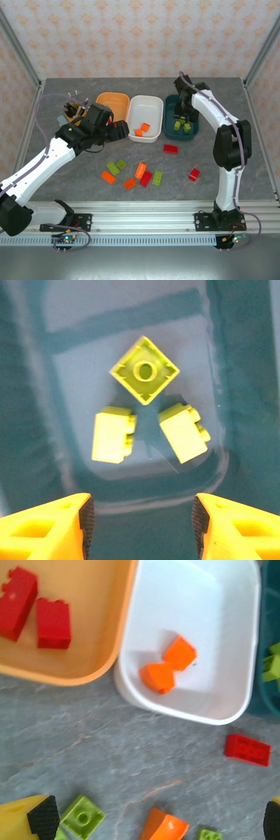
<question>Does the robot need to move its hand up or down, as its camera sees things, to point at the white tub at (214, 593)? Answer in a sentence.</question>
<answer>I'd say up.</answer>
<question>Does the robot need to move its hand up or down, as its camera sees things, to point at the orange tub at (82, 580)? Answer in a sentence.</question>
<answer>I'd say up.</answer>
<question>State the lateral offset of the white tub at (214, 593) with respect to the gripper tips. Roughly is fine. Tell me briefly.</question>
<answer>Looks like 0.08 m right.</answer>
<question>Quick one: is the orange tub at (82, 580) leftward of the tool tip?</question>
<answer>Yes.</answer>
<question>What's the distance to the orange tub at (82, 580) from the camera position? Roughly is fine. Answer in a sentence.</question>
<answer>The camera is 0.30 m from the orange tub at (82, 580).</answer>
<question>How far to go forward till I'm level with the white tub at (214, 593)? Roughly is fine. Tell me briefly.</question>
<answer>0.35 m more.</answer>
